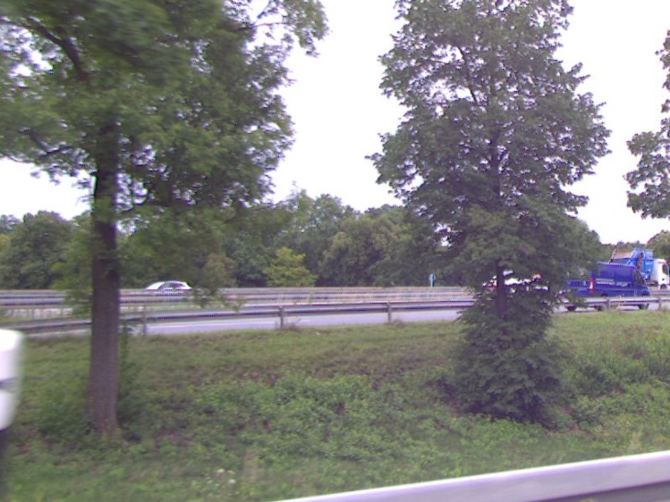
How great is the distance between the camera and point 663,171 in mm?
26554

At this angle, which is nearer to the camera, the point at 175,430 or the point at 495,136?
the point at 175,430

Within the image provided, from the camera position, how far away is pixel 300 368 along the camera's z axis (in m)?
23.1

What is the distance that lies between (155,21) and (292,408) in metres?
15.2

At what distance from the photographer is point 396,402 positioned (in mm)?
22331

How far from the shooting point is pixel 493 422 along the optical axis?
21701 mm

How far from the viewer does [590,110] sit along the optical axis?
2242cm

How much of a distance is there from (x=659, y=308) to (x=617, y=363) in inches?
381

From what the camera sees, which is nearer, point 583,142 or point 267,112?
point 267,112

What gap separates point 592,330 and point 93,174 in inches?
797

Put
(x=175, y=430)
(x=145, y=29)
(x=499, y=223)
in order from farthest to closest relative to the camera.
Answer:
1. (x=499, y=223)
2. (x=175, y=430)
3. (x=145, y=29)

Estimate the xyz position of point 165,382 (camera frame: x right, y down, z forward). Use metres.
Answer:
(-3.64, 2.82, 20.62)

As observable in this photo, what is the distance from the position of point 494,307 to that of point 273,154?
8755mm

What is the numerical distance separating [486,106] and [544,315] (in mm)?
5691

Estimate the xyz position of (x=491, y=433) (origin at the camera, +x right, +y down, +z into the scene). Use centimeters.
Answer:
(380, 428, 2103)

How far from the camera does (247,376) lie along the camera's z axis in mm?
21275

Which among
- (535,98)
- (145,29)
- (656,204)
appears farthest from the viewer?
(656,204)

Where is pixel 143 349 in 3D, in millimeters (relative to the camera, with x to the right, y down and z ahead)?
(-4380, 2246, 22049)

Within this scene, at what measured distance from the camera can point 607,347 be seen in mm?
29179

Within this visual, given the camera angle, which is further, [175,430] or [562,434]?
[562,434]

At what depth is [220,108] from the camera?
16.3 meters

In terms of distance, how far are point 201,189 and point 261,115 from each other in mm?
1786

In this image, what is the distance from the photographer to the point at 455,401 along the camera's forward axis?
910 inches
